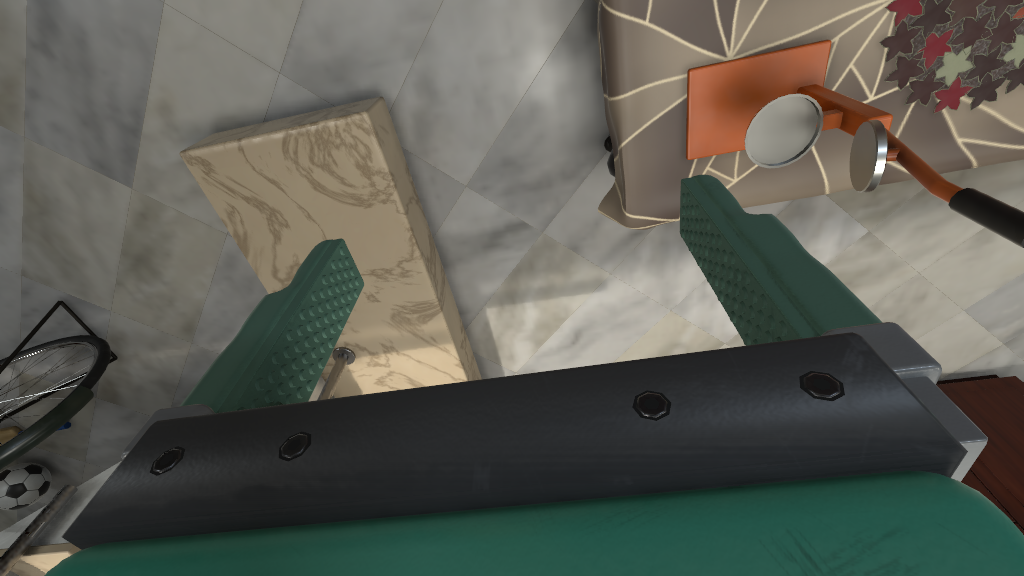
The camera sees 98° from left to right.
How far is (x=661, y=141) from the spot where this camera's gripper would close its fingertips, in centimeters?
84.1

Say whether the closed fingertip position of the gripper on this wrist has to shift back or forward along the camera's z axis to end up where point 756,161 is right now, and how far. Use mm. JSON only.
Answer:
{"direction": "forward", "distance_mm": 584}

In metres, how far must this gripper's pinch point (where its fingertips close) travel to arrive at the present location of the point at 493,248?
1.390

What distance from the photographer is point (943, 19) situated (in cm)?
76.0

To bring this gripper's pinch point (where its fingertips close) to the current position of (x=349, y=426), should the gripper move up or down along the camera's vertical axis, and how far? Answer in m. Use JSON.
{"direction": "down", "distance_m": 0.038}

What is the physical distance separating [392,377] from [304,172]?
79.6 cm

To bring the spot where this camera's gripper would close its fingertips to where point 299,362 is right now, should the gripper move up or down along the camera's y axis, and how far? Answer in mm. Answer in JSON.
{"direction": "down", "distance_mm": 37}

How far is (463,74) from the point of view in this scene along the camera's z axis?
1220 mm

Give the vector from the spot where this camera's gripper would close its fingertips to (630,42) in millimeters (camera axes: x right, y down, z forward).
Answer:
(208, -412, 636)

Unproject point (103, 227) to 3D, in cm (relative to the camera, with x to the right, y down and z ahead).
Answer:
(-137.5, -20.4, 151.5)

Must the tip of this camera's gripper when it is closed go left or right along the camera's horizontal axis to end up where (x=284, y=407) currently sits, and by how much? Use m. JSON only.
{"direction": "left", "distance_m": 0.036}

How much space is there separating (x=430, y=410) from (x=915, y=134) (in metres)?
1.177

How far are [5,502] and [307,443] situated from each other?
3349 millimetres

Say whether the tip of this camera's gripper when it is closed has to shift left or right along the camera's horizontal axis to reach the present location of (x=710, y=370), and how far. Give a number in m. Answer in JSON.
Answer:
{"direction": "right", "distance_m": 0.028}

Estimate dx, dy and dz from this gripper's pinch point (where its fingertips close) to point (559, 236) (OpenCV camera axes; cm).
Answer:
(15.9, -15.4, 135.2)

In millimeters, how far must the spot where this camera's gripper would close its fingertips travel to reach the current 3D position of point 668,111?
830

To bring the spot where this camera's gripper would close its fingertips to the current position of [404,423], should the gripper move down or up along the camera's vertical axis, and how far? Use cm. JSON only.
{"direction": "down", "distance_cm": 3.7}

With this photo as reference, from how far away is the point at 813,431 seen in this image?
0.169 feet

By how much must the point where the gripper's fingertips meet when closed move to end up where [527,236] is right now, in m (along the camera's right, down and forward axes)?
(0.053, -0.155, 1.354)

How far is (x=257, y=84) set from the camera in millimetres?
1244
